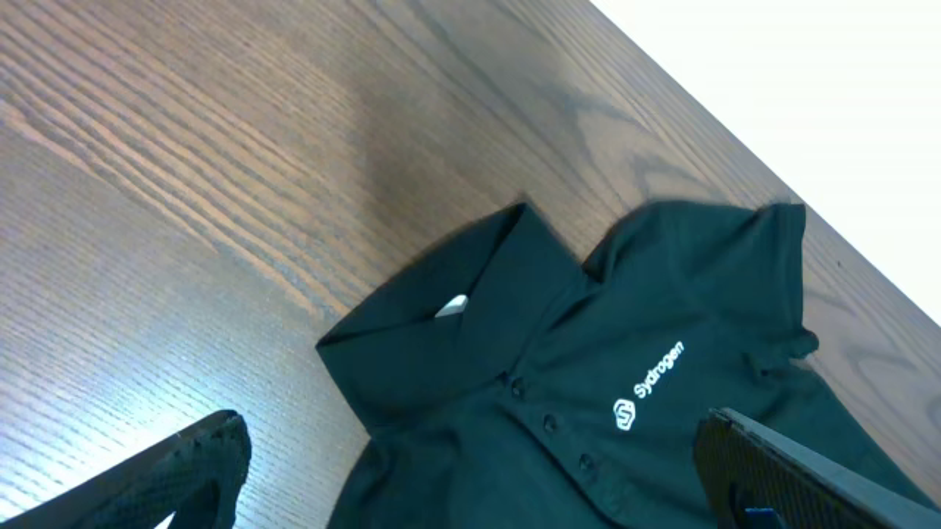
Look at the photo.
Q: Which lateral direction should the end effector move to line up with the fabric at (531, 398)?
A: right
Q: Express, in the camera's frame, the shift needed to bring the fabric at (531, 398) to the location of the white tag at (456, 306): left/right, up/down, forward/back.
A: left 2.2in, up 2.8in, back 0.3in
